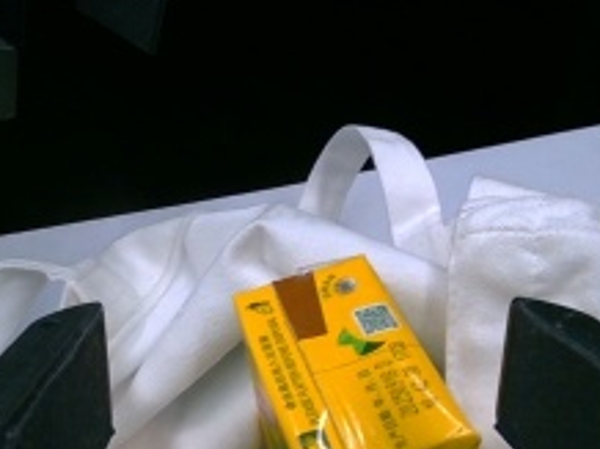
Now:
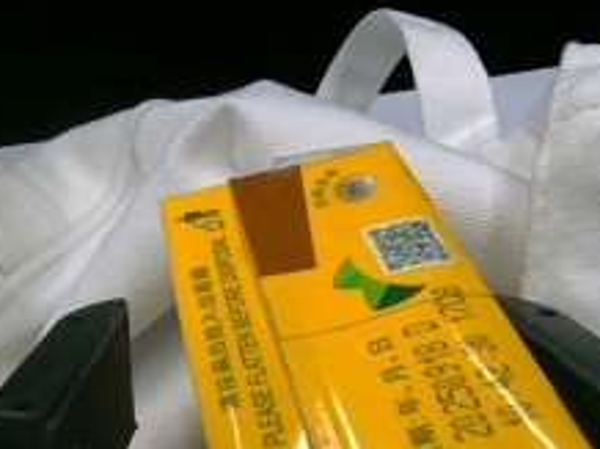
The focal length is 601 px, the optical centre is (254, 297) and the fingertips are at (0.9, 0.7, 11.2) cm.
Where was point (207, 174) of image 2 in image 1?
[248, 269]
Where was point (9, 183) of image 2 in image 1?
[102, 273]
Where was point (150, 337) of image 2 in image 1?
[209, 377]
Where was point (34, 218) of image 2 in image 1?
[120, 297]
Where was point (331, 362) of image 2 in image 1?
[340, 383]
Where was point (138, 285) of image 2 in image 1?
[205, 342]
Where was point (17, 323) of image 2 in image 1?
[118, 371]
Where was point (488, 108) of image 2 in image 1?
[434, 201]
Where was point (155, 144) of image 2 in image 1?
[203, 244]
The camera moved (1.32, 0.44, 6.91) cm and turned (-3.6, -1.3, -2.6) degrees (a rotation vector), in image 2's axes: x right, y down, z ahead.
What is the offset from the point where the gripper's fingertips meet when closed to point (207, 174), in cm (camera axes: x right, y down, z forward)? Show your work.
In image 1: (248, 269)
Lens distortion: small
With the camera's turn undone = (248, 269) rotated by (3.6, 1.3, 2.6) degrees = (264, 231)
Parallax in x = 264 − 207 = 57 px
Pixels from centre = 264 − 254 = 10 px
Depth = (focal length × move right − pixels from centre × move ahead) / parallax = (601 × 1.32 − 10 × 6.91) / 57 = (793.32 − 69.1) / 57 = 724.22 / 57 = 12.7 cm
Right of the camera = (x − centre x) × depth / focal length = (207 − 254) × 12.7 / 601 = -1.0 cm
Down from the camera = (y − centre y) × depth / focal length = (174 − 297) × 12.7 / 601 = -2.6 cm
From the fingertips = (right, down, depth) − fingertips = (-1.0, -2.6, 12.7) − (0.9, 0.7, 11.2) = (-1.9, -3.3, 1.5) cm
Between the fingers? no
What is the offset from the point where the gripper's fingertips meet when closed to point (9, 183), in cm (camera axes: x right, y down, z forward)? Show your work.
In image 1: (102, 273)
Lens distortion: small
With the camera's turn undone = (102, 273) rotated by (3.6, 1.3, 2.6) degrees = (118, 229)
Parallax in x = 118 − 9 = 109 px
Pixels from centre = 118 − 254 = -136 px
Depth = (focal length × move right − pixels from centre × move ahead) / parallax = (601 × 1.32 − (-136) × 6.91) / 109 = (793.32 − (-939.76)) / 109 = 1733.08 / 109 = 15.9 cm
Right of the camera = (x − centre x) × depth / focal length = (9 − 254) × 15.9 / 601 = -6.5 cm
Down from the camera = (y − centre y) × depth / focal length = (183 − 297) × 15.9 / 601 = -3.0 cm
From the fingertips = (right, down, depth) − fingertips = (-6.5, -3.0, 15.9) − (0.9, 0.7, 11.2) = (-7.4, -3.7, 4.7) cm
Between the fingers? no
